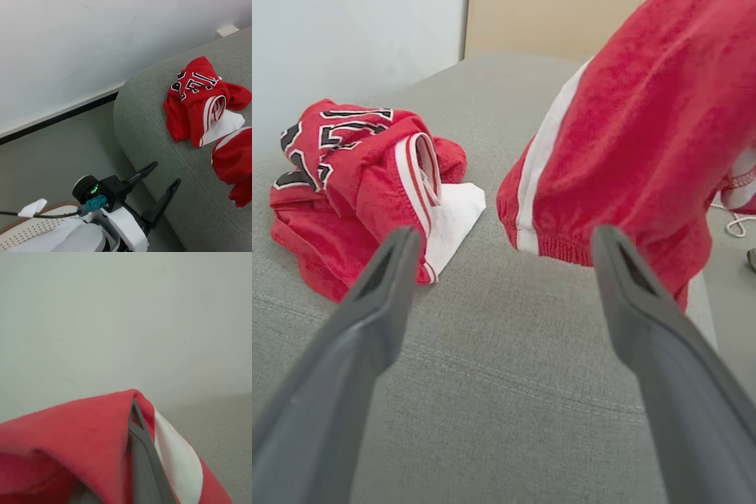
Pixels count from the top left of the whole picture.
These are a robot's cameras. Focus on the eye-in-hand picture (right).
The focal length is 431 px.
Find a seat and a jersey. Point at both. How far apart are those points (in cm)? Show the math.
Seat: at (504, 381), depth ~ 30.6 cm
Jersey: at (352, 187), depth ~ 33.1 cm
Difference across the image ~ 18.2 cm
Depth difference = 33.1 - 30.6 = 2.5 cm
Straight-line distance = sqrt(difference across the image**2 + depth difference**2) = sqrt(18.2**2 + 2.5**2) = 18.4 cm
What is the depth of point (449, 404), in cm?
30.7
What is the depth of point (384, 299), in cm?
8.5
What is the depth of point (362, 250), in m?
0.349
